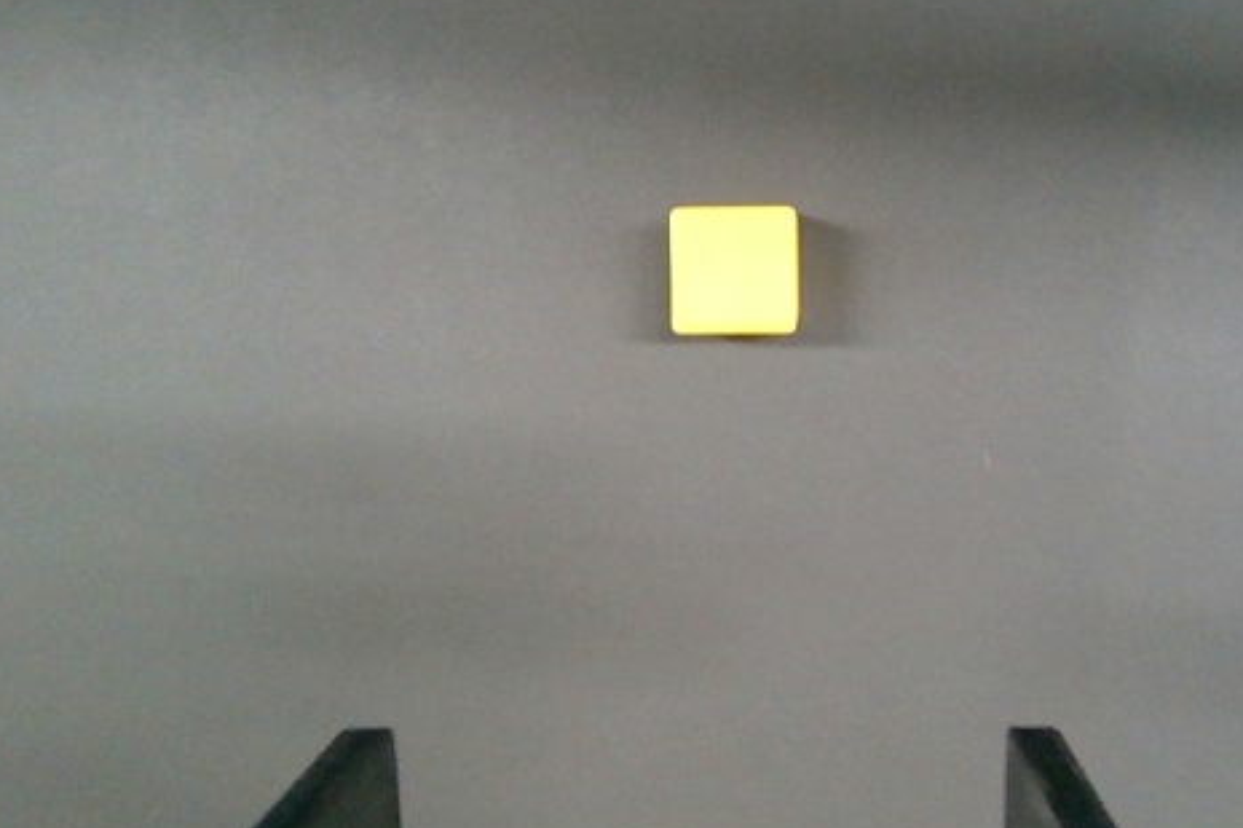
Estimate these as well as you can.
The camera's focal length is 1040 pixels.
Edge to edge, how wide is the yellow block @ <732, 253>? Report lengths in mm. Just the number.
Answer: 51
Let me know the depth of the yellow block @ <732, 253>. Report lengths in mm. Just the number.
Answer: 416
